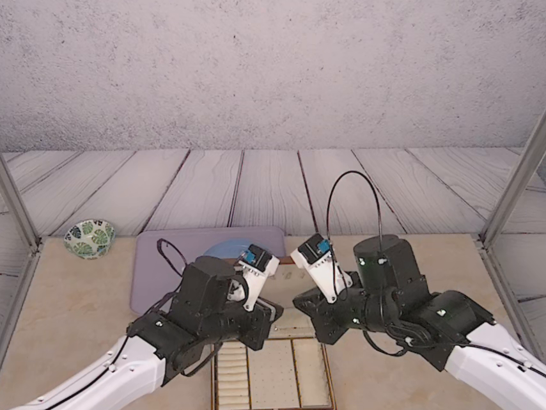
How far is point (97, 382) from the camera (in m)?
0.512
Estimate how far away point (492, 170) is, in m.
1.121
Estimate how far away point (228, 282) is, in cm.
63.4
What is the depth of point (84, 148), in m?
1.075
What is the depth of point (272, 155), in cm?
108.9
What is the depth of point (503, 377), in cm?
48.4
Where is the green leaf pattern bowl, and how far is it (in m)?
(89, 238), 1.218 m
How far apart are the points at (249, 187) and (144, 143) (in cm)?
26.3
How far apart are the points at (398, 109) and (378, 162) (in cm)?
13.5
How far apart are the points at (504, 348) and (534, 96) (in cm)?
73.0
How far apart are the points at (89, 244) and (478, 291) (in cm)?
94.8
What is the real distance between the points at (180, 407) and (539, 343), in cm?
80.7
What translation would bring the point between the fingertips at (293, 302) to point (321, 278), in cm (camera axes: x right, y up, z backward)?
2.7, 3.9, 9.6
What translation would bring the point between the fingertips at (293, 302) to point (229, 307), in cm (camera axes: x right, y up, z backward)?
-10.0, -0.1, 9.7
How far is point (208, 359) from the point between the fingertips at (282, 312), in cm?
15.4
